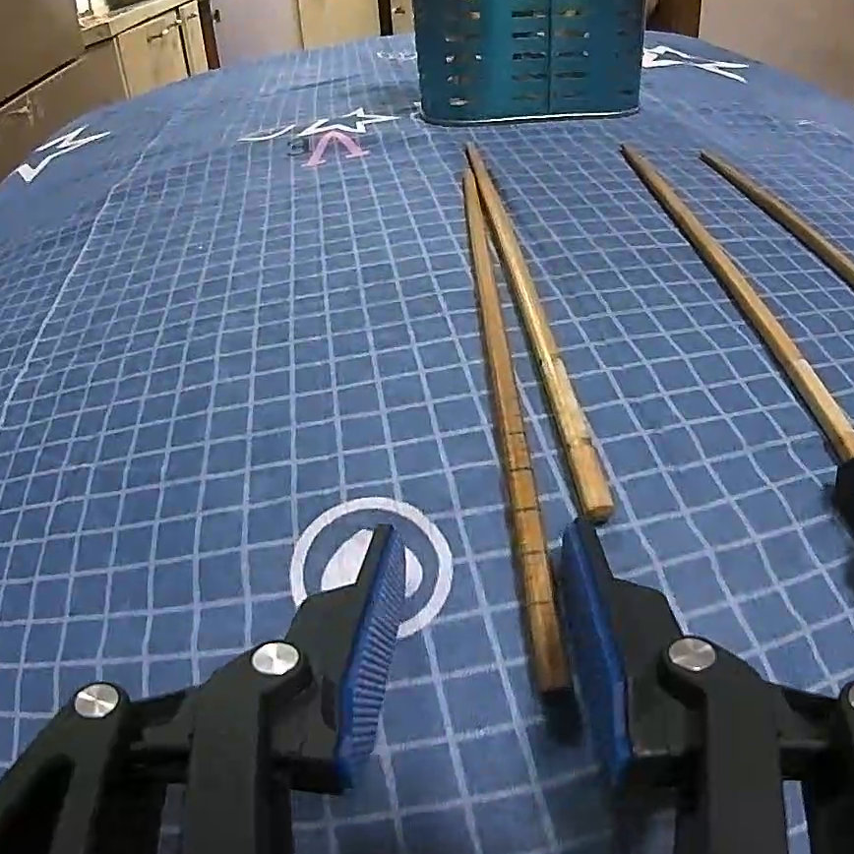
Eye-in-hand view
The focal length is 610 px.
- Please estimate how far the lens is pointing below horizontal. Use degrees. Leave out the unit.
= 46
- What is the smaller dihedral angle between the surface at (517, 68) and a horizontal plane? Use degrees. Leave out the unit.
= 87
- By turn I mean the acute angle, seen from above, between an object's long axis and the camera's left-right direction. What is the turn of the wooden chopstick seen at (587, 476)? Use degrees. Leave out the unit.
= 80
